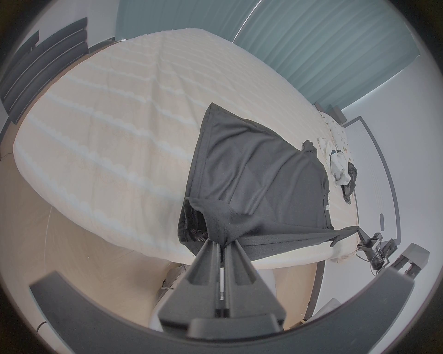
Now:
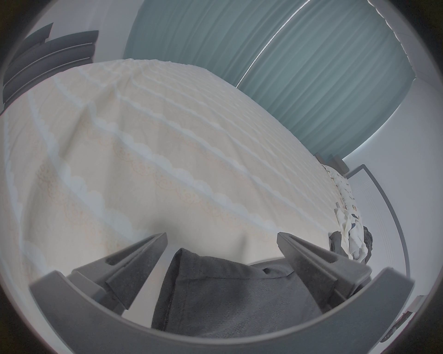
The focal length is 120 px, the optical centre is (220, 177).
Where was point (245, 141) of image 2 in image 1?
[236, 79]
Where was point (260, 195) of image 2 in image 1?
[243, 101]
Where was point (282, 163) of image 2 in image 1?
[264, 93]
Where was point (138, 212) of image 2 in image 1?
[194, 96]
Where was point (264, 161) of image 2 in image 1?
[248, 90]
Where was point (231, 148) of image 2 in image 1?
[227, 82]
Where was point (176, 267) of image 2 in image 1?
[209, 109]
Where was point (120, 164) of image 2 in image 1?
[183, 84]
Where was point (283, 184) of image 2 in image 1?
[261, 102]
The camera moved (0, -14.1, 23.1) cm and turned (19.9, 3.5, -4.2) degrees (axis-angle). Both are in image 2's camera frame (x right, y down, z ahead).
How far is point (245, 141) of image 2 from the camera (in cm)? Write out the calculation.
Same point in image 1: (236, 79)
Lens distortion: too large to triangulate
Estimated depth ≈ 28.0 cm
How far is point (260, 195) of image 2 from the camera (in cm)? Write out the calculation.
Same point in image 1: (243, 101)
Lens distortion: too large to triangulate
Estimated depth ≈ 19.2 cm
